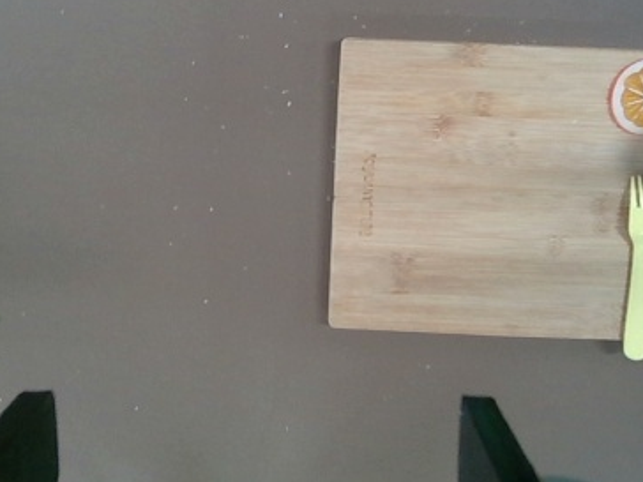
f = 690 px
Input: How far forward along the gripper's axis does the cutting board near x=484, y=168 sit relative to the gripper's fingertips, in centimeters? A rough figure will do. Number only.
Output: 37
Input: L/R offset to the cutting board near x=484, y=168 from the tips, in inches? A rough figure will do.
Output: 6 right
